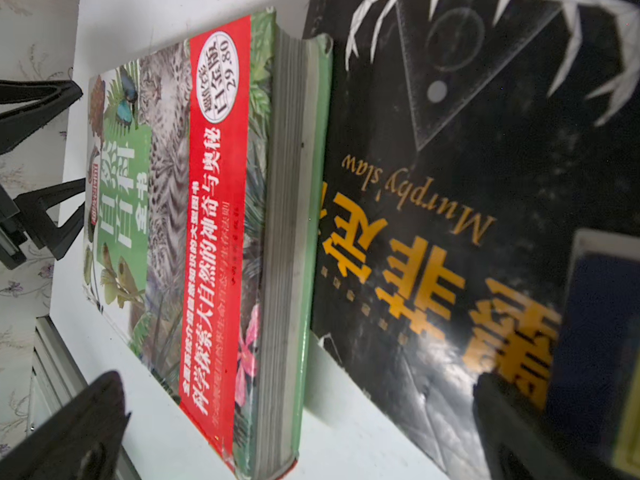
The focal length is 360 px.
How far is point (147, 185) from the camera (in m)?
0.222
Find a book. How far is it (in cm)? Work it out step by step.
Position in the image: (208, 117)
Opposite edges: (186, 414), (213, 29)
Span in pixels = sqrt((213 - 186)^2 + (414 - 29)^2) = 386 px
Physical span: about 17.9 cm
Depth = focal length * physical span / span in pixels = 360 * 17.9 / 386 = 16.7 cm
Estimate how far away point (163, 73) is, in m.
0.206
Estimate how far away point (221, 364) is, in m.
0.161
